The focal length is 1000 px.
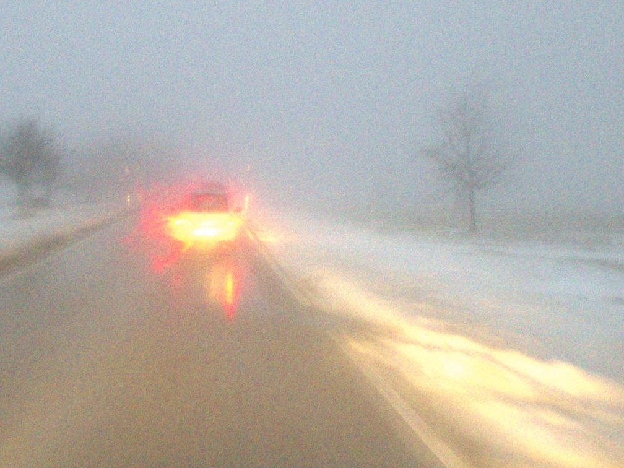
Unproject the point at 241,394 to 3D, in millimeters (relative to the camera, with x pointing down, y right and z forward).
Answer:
(1151, -533, 7600)

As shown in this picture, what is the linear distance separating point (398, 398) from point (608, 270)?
54.6 ft

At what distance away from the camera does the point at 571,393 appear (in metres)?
7.72

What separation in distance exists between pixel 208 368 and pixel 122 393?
1.05 metres

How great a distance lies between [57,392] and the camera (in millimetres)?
7357

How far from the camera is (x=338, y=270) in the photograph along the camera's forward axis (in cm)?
1798

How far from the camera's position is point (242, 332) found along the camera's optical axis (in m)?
10.6

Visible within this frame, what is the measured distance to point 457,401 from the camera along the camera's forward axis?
7606 millimetres

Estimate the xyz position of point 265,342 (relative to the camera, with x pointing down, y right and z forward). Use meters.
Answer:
(1.03, -0.46, 10.04)

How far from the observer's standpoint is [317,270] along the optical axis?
18.6 meters

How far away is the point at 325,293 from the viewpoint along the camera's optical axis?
50.6ft

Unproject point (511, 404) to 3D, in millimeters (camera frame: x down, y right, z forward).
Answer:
(1101, 1345, 7010)

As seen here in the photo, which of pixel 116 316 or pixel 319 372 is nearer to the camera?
pixel 319 372

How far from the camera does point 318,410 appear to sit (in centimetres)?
711

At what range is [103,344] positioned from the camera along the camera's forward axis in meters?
9.53

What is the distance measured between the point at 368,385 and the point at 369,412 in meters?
0.87

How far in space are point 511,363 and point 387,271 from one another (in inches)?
429

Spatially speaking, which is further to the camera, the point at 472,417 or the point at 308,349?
the point at 308,349

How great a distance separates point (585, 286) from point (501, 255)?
7.03m

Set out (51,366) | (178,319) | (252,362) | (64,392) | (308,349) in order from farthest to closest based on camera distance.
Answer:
(178,319) > (308,349) > (252,362) > (51,366) > (64,392)

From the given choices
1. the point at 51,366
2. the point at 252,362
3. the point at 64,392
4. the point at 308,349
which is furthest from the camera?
the point at 308,349

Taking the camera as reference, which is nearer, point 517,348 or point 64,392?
point 64,392

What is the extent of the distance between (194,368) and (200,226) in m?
15.3
